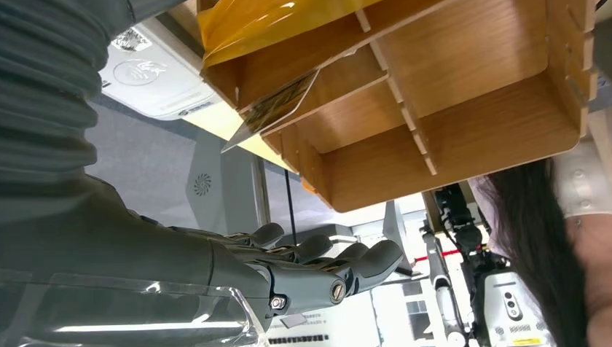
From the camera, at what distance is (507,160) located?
0.233 meters

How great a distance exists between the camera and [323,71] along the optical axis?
8.32 inches

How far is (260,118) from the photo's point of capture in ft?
0.592

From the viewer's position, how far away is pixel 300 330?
532.9cm

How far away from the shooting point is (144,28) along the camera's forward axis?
20.3cm

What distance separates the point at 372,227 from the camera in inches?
236.48

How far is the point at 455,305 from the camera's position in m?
1.727

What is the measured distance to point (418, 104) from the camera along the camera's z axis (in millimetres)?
261
